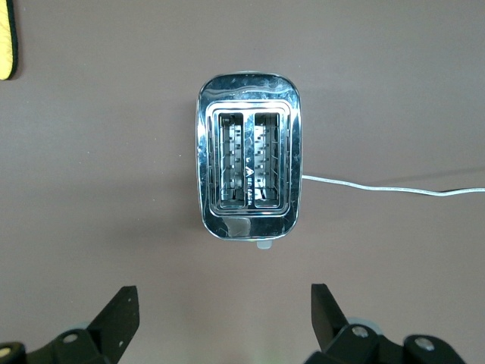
Advance the TCP 40 cm along its approach direction: would it remain short of the toaster @ column 249, row 177? Yes or no?
No.
how far should the hand go to the side and up or down to be in front of the toaster @ column 249, row 177
Roughly is fine.
2 cm right, then 4 cm up.
